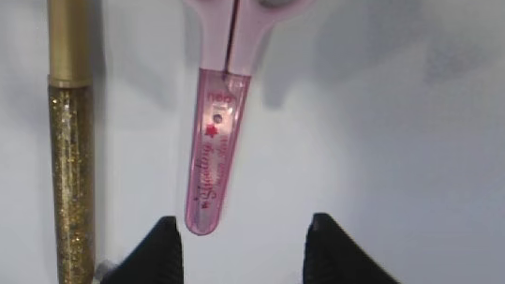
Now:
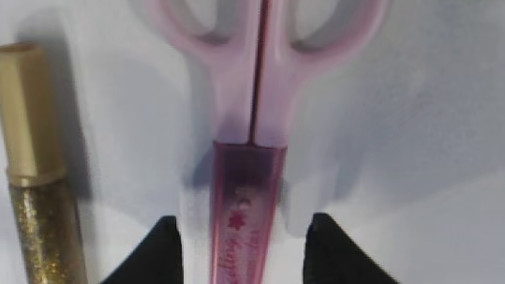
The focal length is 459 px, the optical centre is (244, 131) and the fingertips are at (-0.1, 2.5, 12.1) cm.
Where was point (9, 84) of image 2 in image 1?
[59, 10]
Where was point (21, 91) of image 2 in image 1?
[66, 16]
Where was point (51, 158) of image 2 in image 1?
[82, 71]
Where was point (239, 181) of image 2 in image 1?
[215, 98]
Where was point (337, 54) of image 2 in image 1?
[289, 10]
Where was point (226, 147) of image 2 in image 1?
[207, 72]
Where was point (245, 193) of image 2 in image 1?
[218, 109]
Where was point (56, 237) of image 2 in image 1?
[78, 130]
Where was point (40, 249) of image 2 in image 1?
[65, 138]
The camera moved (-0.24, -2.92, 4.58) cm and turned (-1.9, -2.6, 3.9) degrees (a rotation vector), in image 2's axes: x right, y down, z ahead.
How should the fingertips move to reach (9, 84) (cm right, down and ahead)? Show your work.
Same point in image 1: (59, 10)
Lens distortion: small
Corrected for the turn = (59, 10) rotated by (1.9, 2.6, -3.9) degrees = (73, 8)
Shift in y = 8 - 84 = -76 px
Pixels from centre = 8 - 131 = -123 px
Depth = (focal length * move down - pixels from centre * move ahead) / shift = (459 * (-2.92) - (-123) * 4.58) / (-76) = (-1340.28 - (-563.34)) / (-76) = -776.94 / (-76) = 10.2 cm
Right of the camera = (x - centre x) * depth / focal length = (9 - 244) * 10.2 / 459 = -5.2 cm
Down from the camera = (y - centre y) * depth / focal length = (84 - 131) * 10.2 / 459 = -1.0 cm
Offset = (right, down, depth) - fingertips = (-5.2, -1.0, 10.2) - (-0.1, 2.5, 12.1) = (-5.1, -3.5, -1.9) cm
Between the fingers? no
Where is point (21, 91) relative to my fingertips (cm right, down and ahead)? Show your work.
Same point in image 1: (66, 16)
Lens distortion: small
Corrected for the turn = (66, 16) rotated by (1.9, 2.6, -3.9) degrees = (80, 13)
Shift in y = 13 - 91 = -78 px
Pixels from centre = 13 - 131 = -118 px
Depth = (focal length * move down - pixels from centre * move ahead) / shift = (459 * (-2.92) - (-118) * 4.58) / (-78) = (-1340.28 - (-540.44)) / (-78) = -799.84 / (-78) = 10.3 cm
Right of the camera = (x - centre x) * depth / focal length = (21 - 244) * 10.3 / 459 = -5.0 cm
Down from the camera = (y - centre y) * depth / focal length = (91 - 131) * 10.3 / 459 = -0.9 cm
Offset = (right, down, depth) - fingertips = (-5.0, -0.9, 10.3) - (-0.1, 2.5, 12.1) = (-4.9, -3.4, -1.8) cm
Between the fingers? no
